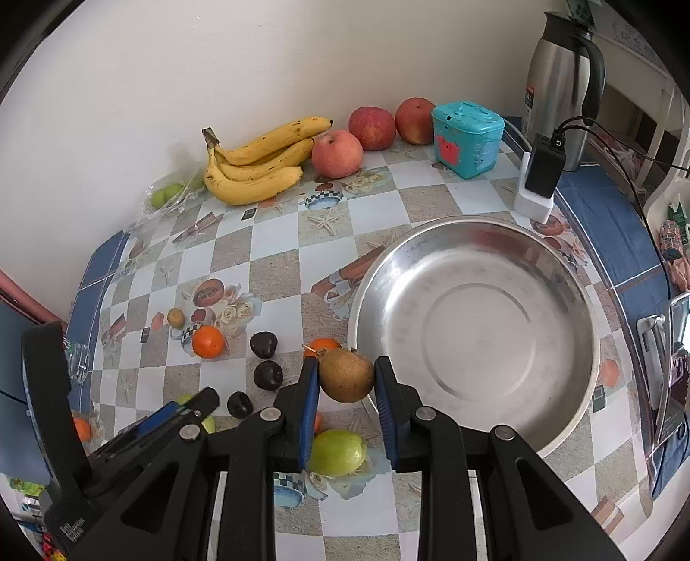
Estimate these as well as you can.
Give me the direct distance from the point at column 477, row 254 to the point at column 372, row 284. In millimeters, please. around 120mm
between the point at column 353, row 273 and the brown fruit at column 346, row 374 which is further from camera the point at column 353, row 273
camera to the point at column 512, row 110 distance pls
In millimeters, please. around 359mm
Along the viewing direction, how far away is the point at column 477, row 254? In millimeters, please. around 250mm
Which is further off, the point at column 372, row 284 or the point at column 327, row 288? the point at column 327, row 288
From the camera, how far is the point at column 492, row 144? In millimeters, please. around 262mm
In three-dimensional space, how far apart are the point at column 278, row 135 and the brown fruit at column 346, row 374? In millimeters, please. around 384mm
